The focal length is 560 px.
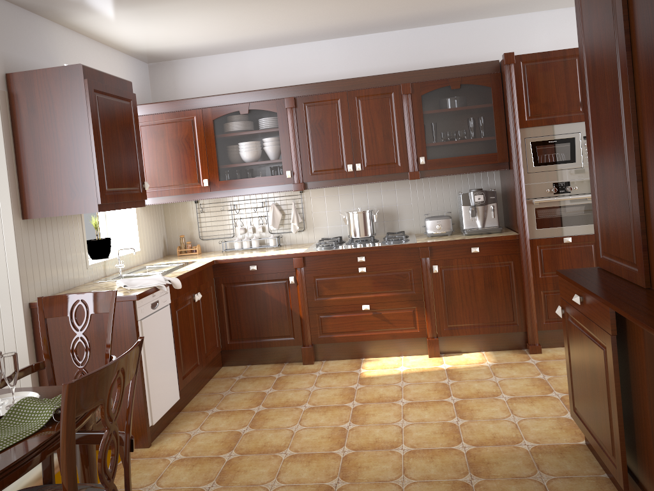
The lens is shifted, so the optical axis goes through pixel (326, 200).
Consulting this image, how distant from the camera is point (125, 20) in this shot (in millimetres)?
3582

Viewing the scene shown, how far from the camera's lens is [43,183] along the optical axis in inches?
118

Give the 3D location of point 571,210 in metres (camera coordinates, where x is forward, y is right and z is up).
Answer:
(3.84, 1.66, -0.07)

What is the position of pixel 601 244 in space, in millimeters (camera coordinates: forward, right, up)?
(2449, 1190, -192)

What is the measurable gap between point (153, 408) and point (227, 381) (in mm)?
893

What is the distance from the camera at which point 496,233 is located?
4031 mm

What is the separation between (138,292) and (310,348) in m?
1.50

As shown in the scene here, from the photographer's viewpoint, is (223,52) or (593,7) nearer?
(593,7)

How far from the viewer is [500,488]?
2.27 metres

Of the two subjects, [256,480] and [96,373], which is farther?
[256,480]

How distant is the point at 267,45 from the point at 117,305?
2.49m

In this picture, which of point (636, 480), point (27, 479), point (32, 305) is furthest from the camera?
point (32, 305)

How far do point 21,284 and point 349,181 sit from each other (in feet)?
7.25

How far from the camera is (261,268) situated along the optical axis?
162 inches

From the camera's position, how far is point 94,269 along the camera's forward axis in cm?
366

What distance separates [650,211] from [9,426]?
2.07 metres

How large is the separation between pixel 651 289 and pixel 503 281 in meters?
1.92

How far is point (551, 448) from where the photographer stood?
2.54 metres

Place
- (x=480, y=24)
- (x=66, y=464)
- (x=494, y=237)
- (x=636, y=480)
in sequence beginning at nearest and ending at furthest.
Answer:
1. (x=66, y=464)
2. (x=636, y=480)
3. (x=494, y=237)
4. (x=480, y=24)

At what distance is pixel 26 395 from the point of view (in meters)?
1.65

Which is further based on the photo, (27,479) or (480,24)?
(480,24)

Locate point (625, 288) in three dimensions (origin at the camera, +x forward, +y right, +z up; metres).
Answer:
(2.07, 1.09, -0.32)

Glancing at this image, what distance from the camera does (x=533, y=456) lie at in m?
2.49
